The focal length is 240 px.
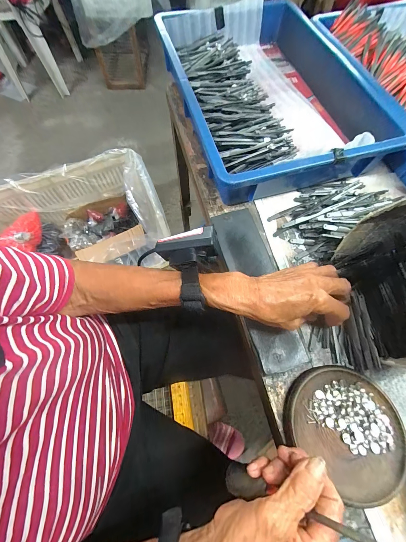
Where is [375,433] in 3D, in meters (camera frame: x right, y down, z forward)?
(0.174, 0.161, 0.264)

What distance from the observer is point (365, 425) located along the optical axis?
26.6cm

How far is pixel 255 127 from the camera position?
32.8 cm

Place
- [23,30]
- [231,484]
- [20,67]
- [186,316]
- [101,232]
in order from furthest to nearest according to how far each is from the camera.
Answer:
[20,67], [23,30], [101,232], [186,316], [231,484]

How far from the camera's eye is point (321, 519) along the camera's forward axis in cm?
19.7

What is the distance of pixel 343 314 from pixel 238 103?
32.8 centimetres

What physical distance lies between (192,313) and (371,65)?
20.14 inches

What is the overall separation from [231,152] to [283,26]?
41.4 centimetres

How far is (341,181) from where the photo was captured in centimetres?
38.2

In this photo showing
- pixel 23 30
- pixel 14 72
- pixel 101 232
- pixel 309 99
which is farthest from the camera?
pixel 14 72

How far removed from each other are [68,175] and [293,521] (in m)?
0.879

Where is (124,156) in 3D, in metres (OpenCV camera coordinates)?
(-0.264, -0.388, 0.769)

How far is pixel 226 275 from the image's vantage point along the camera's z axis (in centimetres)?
27.4

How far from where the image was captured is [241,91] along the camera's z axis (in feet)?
1.174

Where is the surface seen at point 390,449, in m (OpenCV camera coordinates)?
(0.186, 0.174, 0.261)

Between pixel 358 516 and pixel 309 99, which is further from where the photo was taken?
pixel 309 99

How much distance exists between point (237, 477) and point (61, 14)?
1.801 meters

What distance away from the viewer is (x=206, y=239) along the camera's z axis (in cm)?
26.3

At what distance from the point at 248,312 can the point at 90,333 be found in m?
0.186

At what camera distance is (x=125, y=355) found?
361 millimetres

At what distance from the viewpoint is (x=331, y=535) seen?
196 millimetres

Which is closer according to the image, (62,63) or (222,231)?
(222,231)

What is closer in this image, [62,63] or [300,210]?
[300,210]
